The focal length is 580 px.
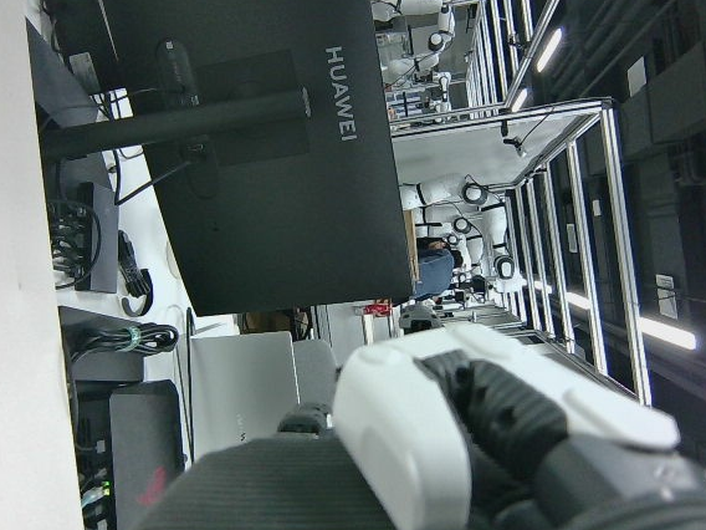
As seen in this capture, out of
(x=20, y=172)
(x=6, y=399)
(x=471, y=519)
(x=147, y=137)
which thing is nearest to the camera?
(x=471, y=519)

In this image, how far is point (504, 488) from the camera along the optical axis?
0.296 feet

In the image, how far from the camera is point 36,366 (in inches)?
20.33

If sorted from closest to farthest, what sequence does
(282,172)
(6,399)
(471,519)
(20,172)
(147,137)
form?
(471,519), (6,399), (20,172), (147,137), (282,172)

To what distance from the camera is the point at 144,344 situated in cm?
71.7

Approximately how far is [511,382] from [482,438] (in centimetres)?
1.1

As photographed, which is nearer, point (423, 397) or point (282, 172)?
point (423, 397)

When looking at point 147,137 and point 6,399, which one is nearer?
point 6,399

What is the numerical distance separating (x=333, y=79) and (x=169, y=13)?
21.1 cm

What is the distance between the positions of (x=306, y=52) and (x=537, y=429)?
2.078 ft

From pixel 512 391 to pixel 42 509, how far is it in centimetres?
51.6

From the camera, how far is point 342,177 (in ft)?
2.283

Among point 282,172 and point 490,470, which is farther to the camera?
point 282,172

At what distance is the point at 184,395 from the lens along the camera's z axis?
89.1cm

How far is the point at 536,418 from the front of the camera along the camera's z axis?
0.087 meters

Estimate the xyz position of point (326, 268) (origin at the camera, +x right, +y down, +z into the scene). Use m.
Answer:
(-0.034, 0.004, 0.743)

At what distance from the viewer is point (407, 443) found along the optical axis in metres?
0.082

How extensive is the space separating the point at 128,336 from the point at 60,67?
0.348 m

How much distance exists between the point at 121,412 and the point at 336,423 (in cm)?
66.7

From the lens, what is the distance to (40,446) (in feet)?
1.641

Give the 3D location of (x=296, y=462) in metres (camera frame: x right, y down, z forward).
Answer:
(-0.010, 0.034, 0.100)

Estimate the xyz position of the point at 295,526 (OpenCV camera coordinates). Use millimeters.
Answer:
(-9, 39, 86)

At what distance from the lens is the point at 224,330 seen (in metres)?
1.148
